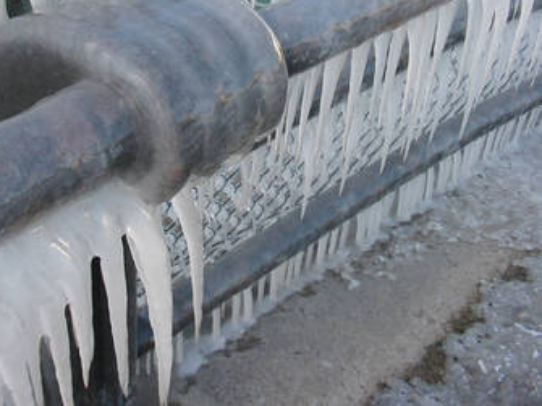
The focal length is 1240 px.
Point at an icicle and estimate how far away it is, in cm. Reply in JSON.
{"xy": [321, 122], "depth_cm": 104.7}
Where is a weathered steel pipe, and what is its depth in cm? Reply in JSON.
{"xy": [148, 65], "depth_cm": 73.2}
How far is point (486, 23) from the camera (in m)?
1.099
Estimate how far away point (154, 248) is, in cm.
79.1
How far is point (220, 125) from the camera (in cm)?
75.9
